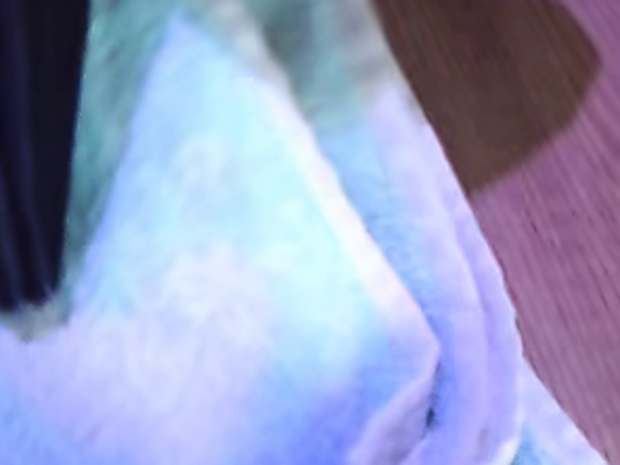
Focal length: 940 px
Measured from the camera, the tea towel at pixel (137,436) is 13.2 centimeters away.
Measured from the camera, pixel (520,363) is 14.9 centimeters away.
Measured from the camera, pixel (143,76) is 16.3 centimeters away.
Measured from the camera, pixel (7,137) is 10.6 centimeters away.
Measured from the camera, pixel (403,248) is 15.5 centimeters away.
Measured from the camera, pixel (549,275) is 16.8 centimeters away.
